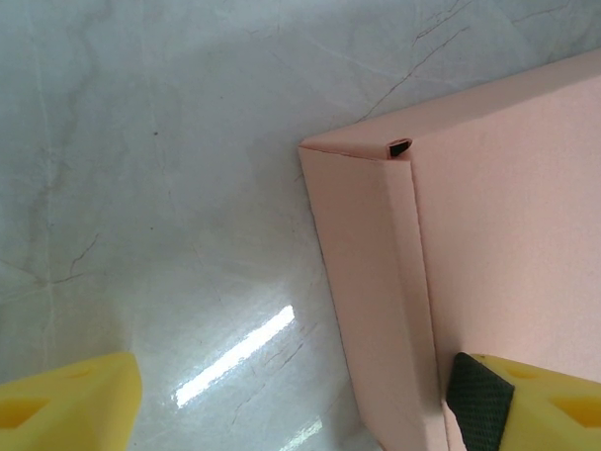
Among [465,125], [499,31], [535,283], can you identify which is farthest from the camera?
[499,31]

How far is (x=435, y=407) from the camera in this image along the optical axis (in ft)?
0.308

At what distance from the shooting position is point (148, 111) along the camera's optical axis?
0.088 m

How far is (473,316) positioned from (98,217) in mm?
90

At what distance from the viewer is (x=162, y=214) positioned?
0.311 feet

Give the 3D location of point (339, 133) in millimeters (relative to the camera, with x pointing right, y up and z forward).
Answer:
(10, 24, 100)

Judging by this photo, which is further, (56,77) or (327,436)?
(327,436)

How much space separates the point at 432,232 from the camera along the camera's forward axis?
8.0 cm

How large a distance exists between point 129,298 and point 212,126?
0.156ft

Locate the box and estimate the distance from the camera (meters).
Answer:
(517, 256), 0.092 meters

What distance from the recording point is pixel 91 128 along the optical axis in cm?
8.4

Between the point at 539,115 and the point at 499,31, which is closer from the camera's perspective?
the point at 539,115

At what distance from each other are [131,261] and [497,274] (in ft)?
0.287

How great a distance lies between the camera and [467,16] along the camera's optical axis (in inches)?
4.71

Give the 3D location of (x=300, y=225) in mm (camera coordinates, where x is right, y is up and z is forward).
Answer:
(0, 0, 112)

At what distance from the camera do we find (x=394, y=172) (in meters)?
0.073

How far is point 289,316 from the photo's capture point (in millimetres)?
117

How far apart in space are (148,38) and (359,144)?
0.052m
